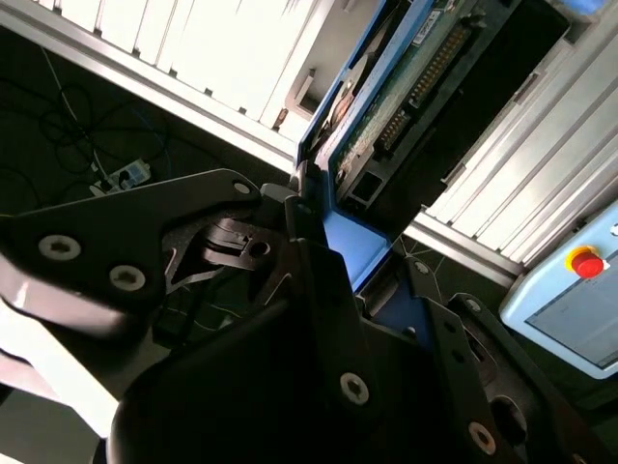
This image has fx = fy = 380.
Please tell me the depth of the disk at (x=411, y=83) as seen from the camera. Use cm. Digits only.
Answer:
11.8
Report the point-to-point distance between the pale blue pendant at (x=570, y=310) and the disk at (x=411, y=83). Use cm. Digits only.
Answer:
50.2
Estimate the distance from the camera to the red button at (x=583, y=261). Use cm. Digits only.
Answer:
42.7
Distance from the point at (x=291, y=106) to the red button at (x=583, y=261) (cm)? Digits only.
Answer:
37.0
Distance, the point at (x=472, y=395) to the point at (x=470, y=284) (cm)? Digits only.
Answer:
163.2
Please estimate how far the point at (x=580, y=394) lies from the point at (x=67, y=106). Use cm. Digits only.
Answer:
257.8
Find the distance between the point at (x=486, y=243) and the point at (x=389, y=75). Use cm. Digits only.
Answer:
39.9
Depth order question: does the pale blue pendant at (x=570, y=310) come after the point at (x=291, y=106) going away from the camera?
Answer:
yes
